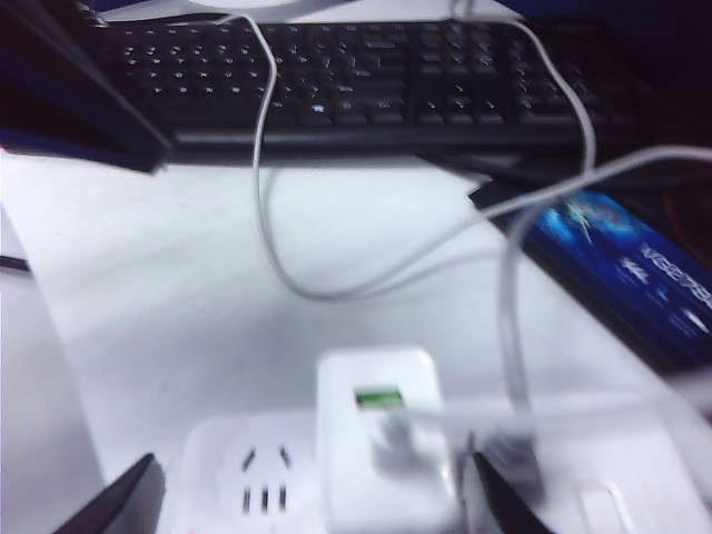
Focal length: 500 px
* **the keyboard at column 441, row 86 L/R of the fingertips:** Right
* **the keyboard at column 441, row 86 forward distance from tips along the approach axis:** 12 in
